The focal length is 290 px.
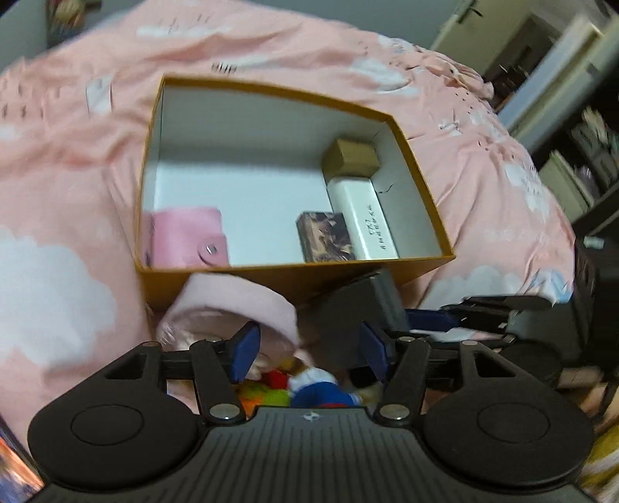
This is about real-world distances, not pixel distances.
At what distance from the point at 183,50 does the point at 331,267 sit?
1.610 feet

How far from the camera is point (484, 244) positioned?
12.53 inches

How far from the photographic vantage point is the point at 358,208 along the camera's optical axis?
1.211 ft

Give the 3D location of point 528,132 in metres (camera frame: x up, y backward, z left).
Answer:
(0.966, -1.582, -1.671)

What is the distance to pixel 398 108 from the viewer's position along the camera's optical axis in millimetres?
606

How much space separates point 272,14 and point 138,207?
67.0cm

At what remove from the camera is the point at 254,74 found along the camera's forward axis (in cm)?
41.6

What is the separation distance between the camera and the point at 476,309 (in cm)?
19.8

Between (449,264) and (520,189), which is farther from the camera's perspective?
(520,189)

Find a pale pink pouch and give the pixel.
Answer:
(240,306)

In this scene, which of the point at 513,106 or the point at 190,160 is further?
the point at 513,106

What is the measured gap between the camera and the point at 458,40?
4.696 feet

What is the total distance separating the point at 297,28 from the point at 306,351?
2.138 feet

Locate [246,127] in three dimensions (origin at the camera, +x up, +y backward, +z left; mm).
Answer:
(163, -328, 80)

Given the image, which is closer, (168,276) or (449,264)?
(168,276)

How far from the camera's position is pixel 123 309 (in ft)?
0.60

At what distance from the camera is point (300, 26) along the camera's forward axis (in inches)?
19.88

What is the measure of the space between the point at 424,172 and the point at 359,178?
0.348ft
